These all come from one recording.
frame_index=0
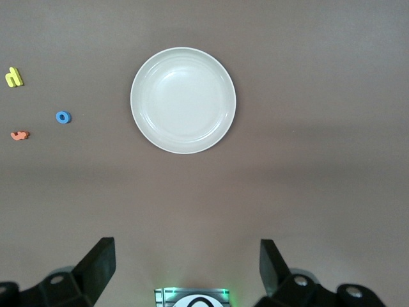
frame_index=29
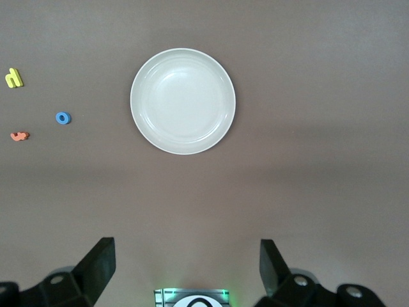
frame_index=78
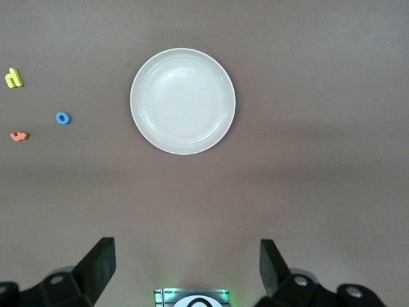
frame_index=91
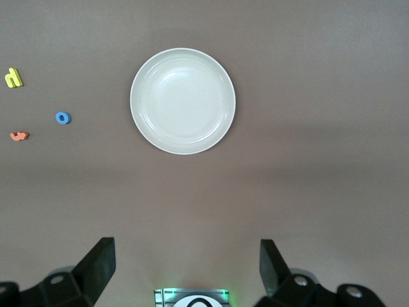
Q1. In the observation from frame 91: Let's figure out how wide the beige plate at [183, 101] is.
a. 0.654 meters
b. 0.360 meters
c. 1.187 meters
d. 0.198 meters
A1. d

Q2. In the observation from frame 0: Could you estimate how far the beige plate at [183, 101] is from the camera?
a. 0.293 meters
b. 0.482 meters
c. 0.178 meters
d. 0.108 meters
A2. b

